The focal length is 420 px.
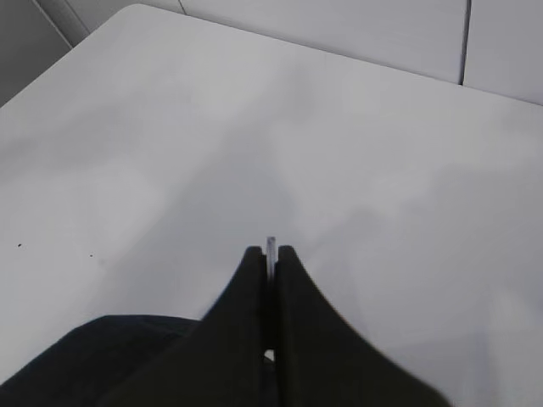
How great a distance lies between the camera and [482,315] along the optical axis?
25.6 centimetres

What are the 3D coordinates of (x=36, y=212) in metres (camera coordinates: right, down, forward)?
(-0.252, 0.026, 0.445)

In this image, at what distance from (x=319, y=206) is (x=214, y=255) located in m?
0.096

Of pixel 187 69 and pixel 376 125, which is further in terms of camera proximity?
pixel 187 69

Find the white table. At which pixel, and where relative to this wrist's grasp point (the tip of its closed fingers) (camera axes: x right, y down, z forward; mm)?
(170, 153), offset (-105, -61, 312)

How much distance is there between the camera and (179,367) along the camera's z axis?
6.5 centimetres

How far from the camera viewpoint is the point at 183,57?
533mm

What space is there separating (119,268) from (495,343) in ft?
0.957

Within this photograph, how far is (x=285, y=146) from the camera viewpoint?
0.389 meters

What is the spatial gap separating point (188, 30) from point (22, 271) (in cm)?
35.9

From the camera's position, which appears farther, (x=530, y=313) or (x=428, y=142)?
(x=428, y=142)

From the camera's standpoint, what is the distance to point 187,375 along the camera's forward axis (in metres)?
0.063

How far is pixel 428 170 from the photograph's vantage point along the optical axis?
0.327 metres

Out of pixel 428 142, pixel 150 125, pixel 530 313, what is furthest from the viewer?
pixel 150 125

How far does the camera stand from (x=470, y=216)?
29.4 centimetres

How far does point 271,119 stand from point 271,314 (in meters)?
0.326

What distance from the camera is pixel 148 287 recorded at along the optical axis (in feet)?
1.130

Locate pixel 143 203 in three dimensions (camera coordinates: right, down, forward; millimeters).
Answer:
(-125, 14, 403)
